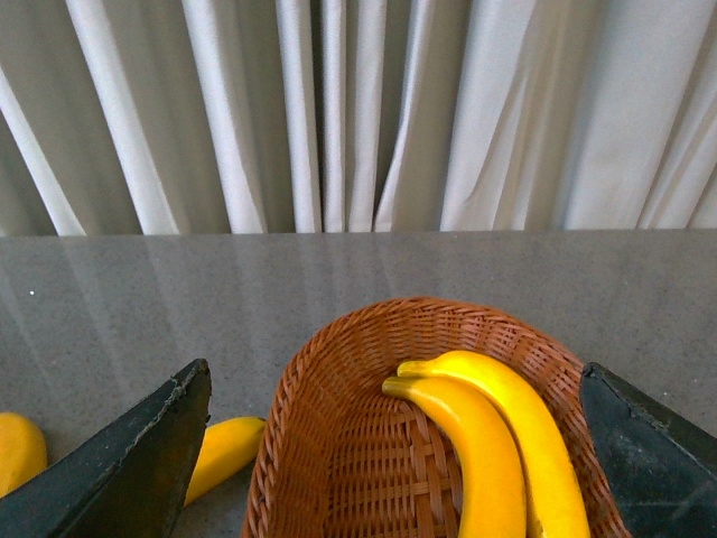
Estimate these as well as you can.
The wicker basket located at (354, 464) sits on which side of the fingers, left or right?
I'm going with left.

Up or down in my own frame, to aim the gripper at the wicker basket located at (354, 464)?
Go down.

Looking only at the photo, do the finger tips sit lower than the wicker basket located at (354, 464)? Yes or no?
No.

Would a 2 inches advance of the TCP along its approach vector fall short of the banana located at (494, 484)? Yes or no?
yes

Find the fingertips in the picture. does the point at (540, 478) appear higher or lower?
The point at (540, 478) is lower in the picture.

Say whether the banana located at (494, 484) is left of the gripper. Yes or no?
no

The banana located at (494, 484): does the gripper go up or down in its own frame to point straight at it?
Move the gripper down.

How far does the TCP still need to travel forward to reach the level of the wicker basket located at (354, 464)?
Close to 14.1 centimetres.

